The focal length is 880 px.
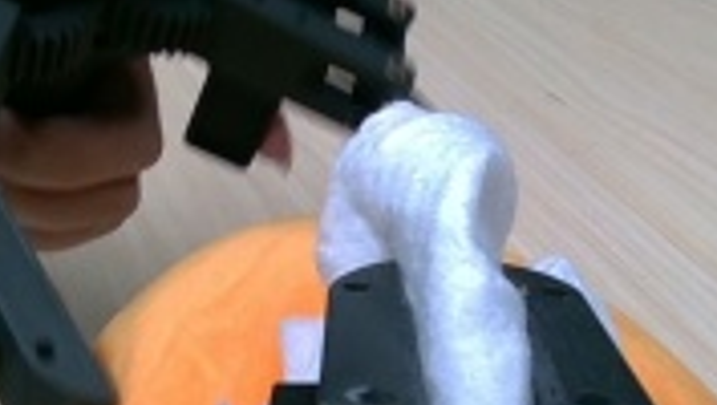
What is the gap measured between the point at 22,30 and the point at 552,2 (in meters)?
0.405

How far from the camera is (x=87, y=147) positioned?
20.8 centimetres

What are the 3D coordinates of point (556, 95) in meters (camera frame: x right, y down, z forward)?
(0.095, -0.051, 0.427)

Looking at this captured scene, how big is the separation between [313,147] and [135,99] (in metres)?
0.179

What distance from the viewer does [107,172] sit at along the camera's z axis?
0.700ft

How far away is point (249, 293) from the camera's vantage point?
0.422 ft

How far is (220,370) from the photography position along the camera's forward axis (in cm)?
11.5

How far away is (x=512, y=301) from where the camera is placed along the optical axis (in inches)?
3.63

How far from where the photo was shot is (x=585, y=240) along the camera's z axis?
33.1 centimetres

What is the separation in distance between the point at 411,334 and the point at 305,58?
12.0cm

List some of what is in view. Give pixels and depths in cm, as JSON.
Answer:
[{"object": "white wipe", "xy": [443, 212], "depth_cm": 9.4}, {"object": "ball", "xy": [151, 374], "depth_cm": 11.9}]

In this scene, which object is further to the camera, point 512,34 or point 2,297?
point 512,34

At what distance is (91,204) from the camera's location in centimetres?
21.9

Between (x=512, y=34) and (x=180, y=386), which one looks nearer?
(x=180, y=386)

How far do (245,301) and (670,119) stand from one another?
32.8cm

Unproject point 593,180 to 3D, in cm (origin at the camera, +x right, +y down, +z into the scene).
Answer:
(9.7, -0.9, 36.6)

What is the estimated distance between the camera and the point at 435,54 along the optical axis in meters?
0.468
